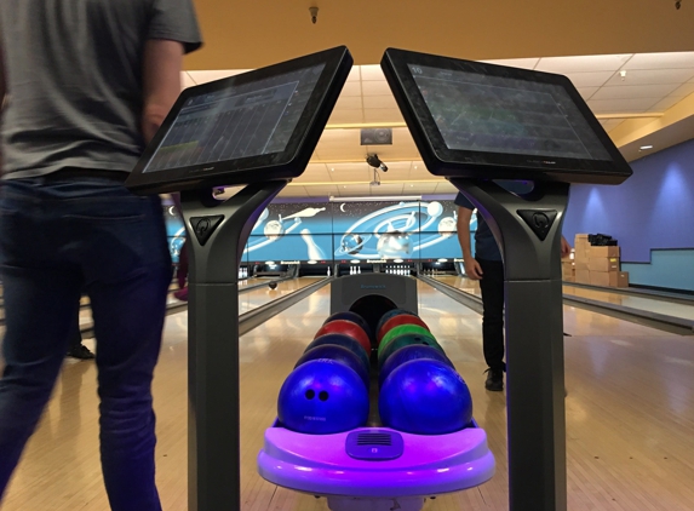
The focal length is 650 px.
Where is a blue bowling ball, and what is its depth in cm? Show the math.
Pixel: (322, 398)
Endpoints: (277, 401), (367, 396)
Size in the image = sqrt((367 - 277)^2 + (401 - 396)^2) = 90 px
Real size: about 21.5 cm
Distance = focal length * real size / size in the image = 650 * 21.5 / 90 = 155.3 cm
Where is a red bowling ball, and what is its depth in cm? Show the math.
Pixel: (347, 331)
Endpoints: (323, 325), (370, 340)
Size in the image = sqrt((370 - 323)^2 + (340 - 325)^2) = 49 px
Real size: about 18.8 cm
Distance = focal length * real size / size in the image = 650 * 18.8 / 49 = 249.4 cm
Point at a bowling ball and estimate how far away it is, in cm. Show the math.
Pixel: (425, 398)
Endpoints: (379, 395), (471, 403)
Size in the image = sqrt((471 - 379)^2 + (403 - 395)^2) = 92 px
Real size: about 22.0 cm
Distance = focal length * real size / size in the image = 650 * 22.0 / 92 = 155.4 cm
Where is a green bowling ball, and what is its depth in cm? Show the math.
Pixel: (407, 343)
Endpoints: (378, 354), (435, 339)
Size in the image = sqrt((435 - 378)^2 + (354 - 339)^2) = 59 px
Real size: about 19.6 cm
Distance = focal length * real size / size in the image = 650 * 19.6 / 59 = 215.9 cm
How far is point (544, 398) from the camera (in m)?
1.355
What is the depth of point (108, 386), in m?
1.349
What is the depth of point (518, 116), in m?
1.467
